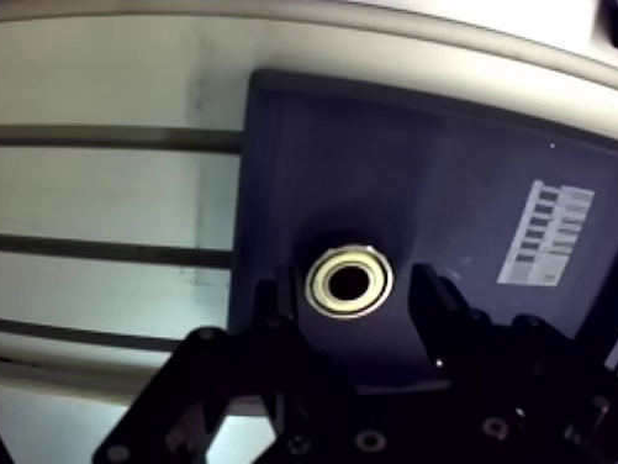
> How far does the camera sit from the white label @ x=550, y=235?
191 millimeters
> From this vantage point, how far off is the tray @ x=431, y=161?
171 millimeters
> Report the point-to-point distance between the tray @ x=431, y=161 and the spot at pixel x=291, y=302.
74 millimeters
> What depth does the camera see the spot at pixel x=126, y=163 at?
167 millimeters
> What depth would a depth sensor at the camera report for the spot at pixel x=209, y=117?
162 millimeters
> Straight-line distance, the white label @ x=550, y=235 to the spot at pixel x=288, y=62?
134 millimeters
